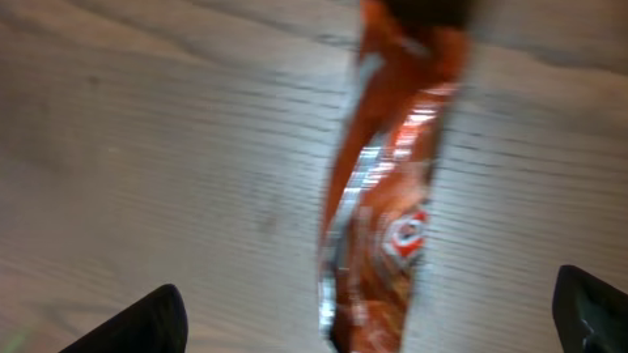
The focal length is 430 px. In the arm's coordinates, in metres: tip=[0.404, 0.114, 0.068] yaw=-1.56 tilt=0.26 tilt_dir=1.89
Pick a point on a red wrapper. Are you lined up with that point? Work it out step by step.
Red wrapper: at (373, 156)
Where the gripper would land: (391, 200)
Error right in the picture ≈ -0.006 m
Error up in the picture ≈ 0.017 m
Picture right, in the arm's axes = (cos(yaw), sin(yaw)) = (cos(-1.56), sin(-1.56)) = (0.011, -1.000)
Picture up, in the arm's axes = (-sin(yaw), cos(yaw)) = (1.000, 0.011)
Move = error right × picture right + error up × picture up = -0.006 × (0.011, -1.000) + 0.017 × (1.000, 0.011) = (0.017, 0.006) m
Goal = tip + move = (0.404, 0.114) + (0.017, 0.006) = (0.421, 0.120) m
Distance to move = √(0.017² + 0.006²) = 0.018 m
Lined up (within 0.02 m)? 0.018 < 0.02, so yes
